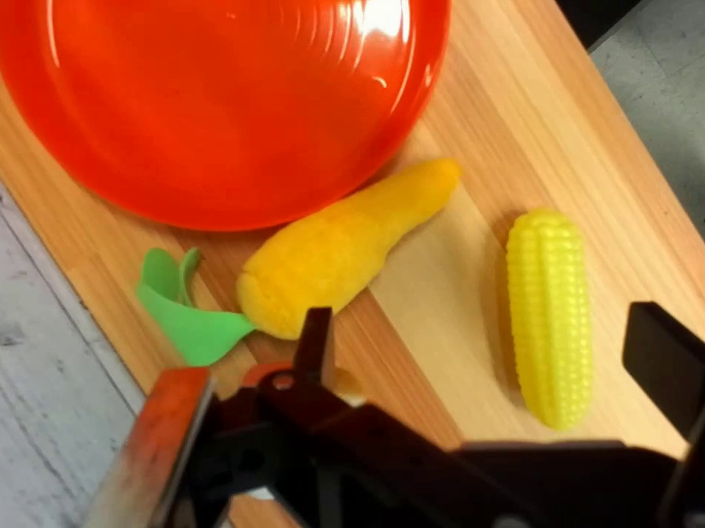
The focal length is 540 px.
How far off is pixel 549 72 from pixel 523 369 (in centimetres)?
13.4

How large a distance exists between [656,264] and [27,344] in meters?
0.266

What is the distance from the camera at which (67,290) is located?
25.1 centimetres

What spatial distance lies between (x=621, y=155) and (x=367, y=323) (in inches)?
5.48

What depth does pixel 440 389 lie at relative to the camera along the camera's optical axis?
0.244 meters

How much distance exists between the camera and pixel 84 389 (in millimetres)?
227

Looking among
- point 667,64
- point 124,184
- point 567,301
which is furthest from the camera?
point 667,64

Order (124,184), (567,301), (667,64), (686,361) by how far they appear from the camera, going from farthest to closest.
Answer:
(667,64) → (124,184) → (567,301) → (686,361)

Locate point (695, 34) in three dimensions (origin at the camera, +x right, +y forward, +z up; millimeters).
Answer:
(530, 799, 356)

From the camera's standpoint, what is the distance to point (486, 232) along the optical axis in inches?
9.52

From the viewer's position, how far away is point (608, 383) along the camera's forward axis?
24.3 centimetres

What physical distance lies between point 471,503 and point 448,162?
176mm

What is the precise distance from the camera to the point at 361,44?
0.236m

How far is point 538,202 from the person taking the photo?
0.793ft

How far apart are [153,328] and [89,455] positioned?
0.201 feet

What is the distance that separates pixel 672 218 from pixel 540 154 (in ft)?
0.221

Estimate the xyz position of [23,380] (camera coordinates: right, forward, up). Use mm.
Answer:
(-118, 204, -42)

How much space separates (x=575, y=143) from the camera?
240mm

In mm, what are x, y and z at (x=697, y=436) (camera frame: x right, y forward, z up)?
(54, 81, -27)

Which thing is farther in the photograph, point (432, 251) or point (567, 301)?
point (432, 251)

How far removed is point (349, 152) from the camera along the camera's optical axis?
23.7cm

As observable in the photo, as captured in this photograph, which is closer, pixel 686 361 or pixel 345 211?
pixel 686 361
